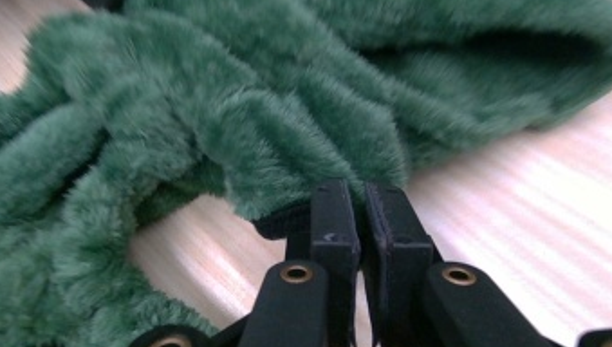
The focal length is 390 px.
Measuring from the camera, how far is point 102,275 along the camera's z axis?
0.108 metres

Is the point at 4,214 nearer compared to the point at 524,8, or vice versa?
the point at 4,214

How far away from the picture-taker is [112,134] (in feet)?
0.404

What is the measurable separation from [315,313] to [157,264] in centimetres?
9.3

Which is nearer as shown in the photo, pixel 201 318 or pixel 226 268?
pixel 201 318

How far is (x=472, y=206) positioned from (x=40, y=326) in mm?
139

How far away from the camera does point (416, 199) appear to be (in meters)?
0.143

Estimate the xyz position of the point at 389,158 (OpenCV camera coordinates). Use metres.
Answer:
(0.023, -0.004, 0.109)

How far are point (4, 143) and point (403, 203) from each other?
12.8 cm

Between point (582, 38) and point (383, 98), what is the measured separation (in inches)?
3.15

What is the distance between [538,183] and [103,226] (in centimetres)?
14.7

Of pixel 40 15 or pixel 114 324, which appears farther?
pixel 40 15

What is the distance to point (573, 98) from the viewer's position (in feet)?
0.477

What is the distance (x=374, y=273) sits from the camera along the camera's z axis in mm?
78

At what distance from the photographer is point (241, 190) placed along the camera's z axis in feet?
0.332

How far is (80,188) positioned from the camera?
4.50 inches

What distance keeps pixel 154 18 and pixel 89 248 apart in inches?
2.76

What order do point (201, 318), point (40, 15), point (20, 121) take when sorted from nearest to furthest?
1. point (201, 318)
2. point (20, 121)
3. point (40, 15)

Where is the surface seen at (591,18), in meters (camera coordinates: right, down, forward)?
(0.093, -0.050, 0.126)

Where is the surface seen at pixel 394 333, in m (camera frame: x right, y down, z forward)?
(0.017, 0.031, 0.075)

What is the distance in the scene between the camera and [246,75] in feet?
0.348

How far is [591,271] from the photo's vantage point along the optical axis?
12.6cm

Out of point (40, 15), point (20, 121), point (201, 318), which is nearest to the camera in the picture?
point (201, 318)
